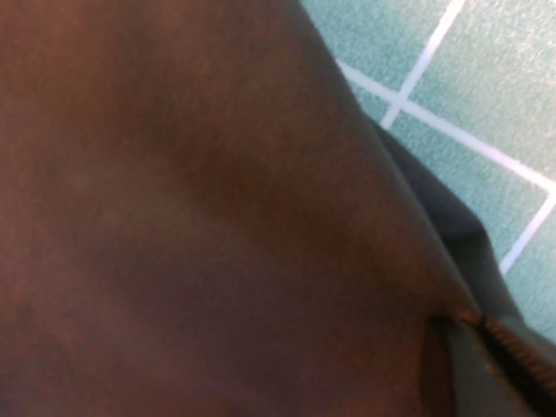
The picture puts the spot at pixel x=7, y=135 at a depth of 0.129 meters.
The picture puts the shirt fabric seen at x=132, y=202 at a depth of 0.130 meters.
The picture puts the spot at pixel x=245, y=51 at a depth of 0.119 meters.
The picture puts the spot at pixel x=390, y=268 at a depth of 0.126 meters.
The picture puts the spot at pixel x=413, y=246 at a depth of 0.123 meters.
